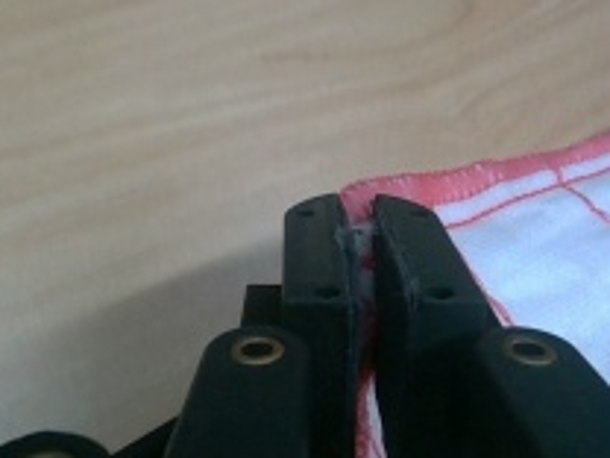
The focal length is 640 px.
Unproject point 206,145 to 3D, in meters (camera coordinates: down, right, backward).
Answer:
(-0.025, -0.029, -0.187)

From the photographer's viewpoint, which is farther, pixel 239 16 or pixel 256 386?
pixel 239 16

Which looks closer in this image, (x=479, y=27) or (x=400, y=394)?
(x=400, y=394)

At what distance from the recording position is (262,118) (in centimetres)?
19.7

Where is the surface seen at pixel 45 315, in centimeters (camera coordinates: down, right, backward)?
(2.0, -6.1, -14.9)

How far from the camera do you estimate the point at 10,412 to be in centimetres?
13.6

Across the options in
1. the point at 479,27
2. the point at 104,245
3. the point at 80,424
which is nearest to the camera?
the point at 80,424

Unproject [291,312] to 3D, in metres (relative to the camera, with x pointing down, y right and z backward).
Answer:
(0.010, -0.002, -0.079)

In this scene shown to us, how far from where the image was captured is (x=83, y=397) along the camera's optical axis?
0.465 ft

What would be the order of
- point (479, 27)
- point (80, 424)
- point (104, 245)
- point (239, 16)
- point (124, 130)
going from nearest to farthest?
point (80, 424) → point (104, 245) → point (124, 130) → point (239, 16) → point (479, 27)

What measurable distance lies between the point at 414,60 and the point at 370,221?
0.140m

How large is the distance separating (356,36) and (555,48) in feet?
0.277

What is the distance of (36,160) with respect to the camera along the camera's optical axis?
0.561 feet

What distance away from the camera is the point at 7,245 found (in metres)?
0.156

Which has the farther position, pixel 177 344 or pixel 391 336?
pixel 177 344

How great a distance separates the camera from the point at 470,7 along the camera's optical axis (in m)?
0.253

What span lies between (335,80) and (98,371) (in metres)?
0.121

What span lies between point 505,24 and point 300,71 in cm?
9.5

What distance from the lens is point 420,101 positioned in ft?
0.715

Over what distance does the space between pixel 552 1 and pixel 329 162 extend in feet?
0.475

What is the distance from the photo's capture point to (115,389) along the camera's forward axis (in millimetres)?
144

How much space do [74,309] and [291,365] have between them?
0.098m

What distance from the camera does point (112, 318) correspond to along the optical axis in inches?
6.02
